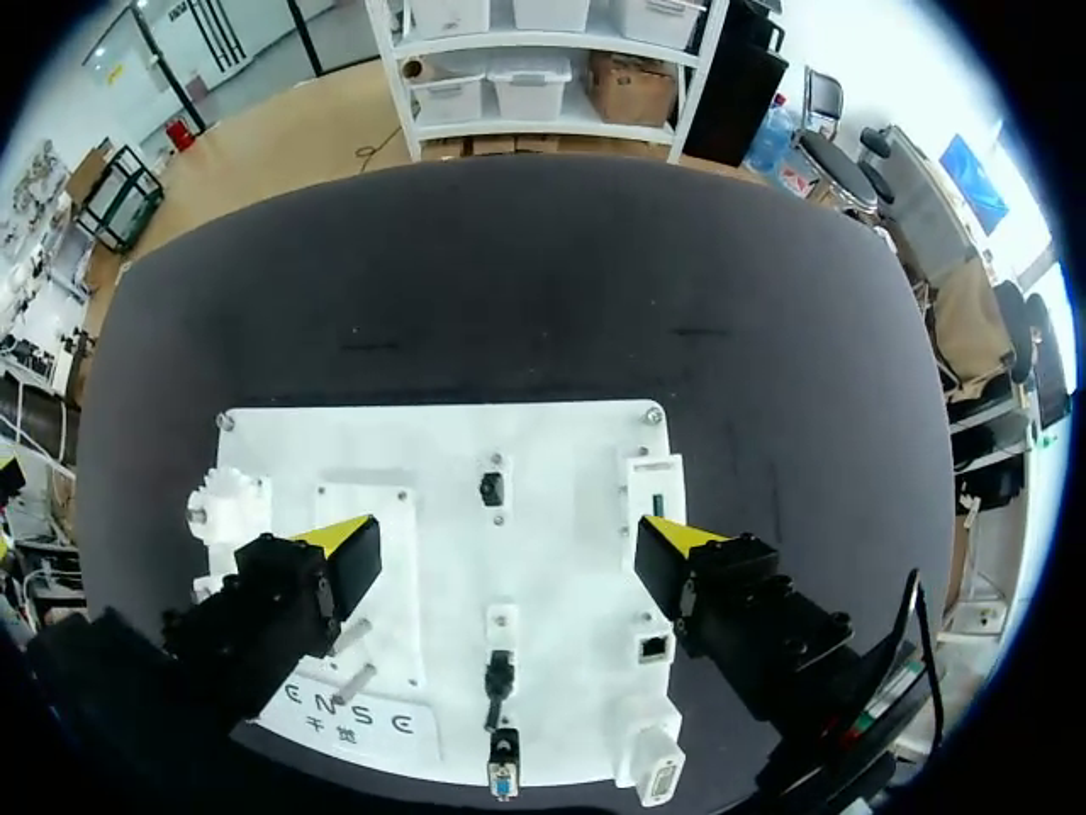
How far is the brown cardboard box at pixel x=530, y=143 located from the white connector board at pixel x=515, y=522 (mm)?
Estimated: 1400 millimetres.
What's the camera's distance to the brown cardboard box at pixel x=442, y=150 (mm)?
1138 millimetres from the camera.
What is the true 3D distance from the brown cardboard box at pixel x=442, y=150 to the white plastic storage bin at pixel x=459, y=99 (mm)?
It's about 251 millimetres.
